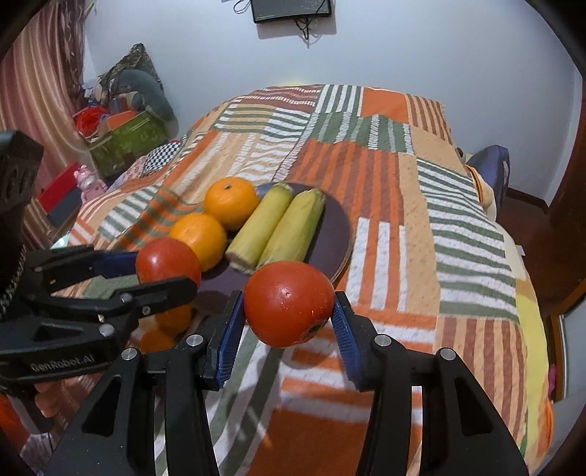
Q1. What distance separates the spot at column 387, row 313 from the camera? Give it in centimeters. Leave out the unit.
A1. 17.0

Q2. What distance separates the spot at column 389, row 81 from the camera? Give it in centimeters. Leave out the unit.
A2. 87.9

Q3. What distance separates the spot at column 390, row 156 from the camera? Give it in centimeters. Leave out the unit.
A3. 33.3

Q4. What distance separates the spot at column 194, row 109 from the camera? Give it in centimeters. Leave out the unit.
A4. 124.1

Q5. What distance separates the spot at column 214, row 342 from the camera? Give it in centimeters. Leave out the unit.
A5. 7.5

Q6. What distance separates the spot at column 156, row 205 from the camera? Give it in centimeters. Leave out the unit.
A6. 30.3

